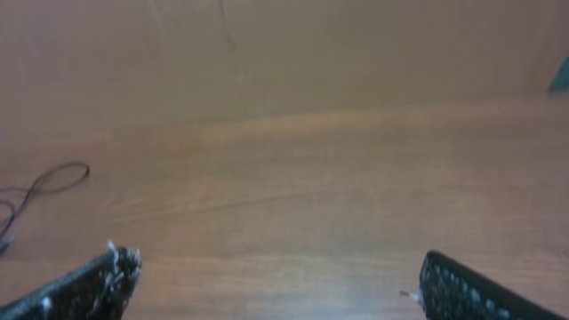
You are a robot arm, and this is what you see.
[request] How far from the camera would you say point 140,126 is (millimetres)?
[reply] 763 mm
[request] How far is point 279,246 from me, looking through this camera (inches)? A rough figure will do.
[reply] 17 in
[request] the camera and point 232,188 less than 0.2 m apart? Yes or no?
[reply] no
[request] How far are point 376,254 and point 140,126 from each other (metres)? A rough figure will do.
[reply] 0.66 m
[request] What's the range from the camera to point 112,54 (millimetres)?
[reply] 637 mm
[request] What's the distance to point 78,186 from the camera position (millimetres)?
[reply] 616 mm
